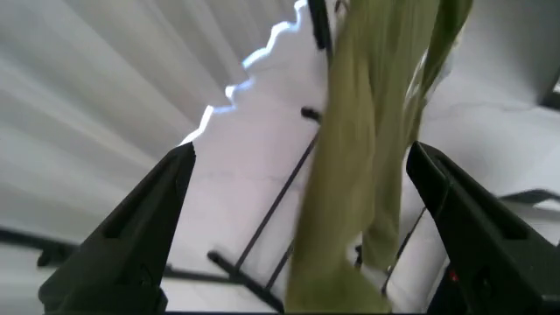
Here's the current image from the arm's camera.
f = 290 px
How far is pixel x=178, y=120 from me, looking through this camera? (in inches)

51.4 in.

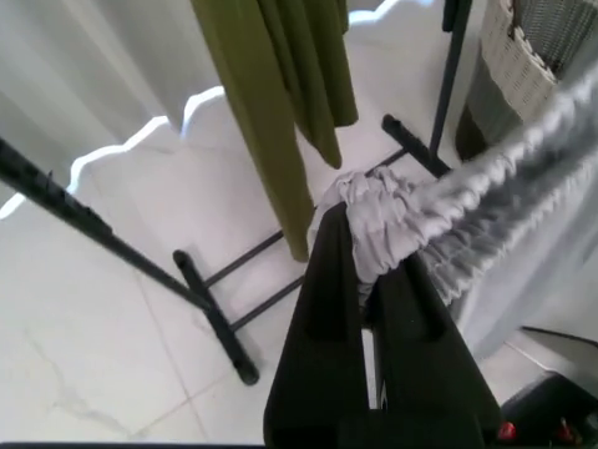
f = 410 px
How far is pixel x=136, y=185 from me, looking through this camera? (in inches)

49.9 in.

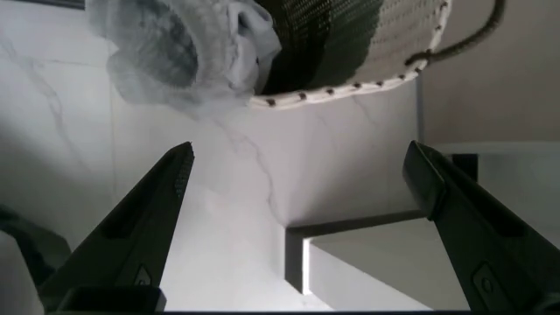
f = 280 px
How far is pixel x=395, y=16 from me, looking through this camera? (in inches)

18.1 in.

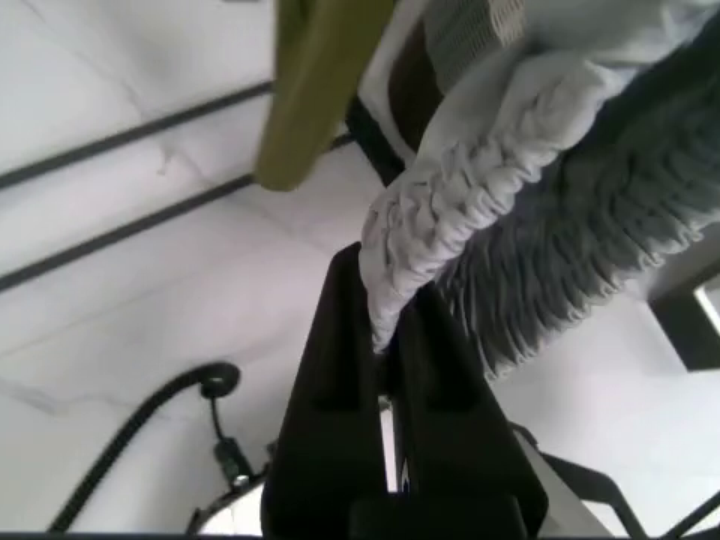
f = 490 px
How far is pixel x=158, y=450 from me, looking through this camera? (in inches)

25.3 in.

